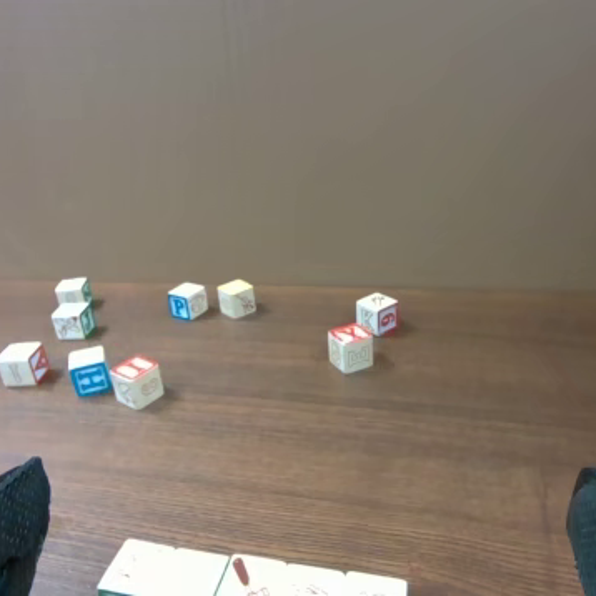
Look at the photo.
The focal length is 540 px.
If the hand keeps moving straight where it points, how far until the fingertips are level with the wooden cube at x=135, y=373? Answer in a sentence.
It's 30 cm.
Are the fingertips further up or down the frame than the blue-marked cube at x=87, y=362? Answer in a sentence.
In the frame, the fingertips appear further down.
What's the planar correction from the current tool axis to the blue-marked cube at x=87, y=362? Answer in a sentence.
Shift 19 cm to the left and 17 cm down.
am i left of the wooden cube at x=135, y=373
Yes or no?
No
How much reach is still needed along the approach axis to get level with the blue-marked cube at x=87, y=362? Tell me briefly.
Close to 32 cm.
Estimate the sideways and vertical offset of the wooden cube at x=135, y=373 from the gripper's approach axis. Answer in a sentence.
The sideways and vertical offset from the gripper's axis to the wooden cube at x=135, y=373 is 14 cm to the left and 17 cm down.
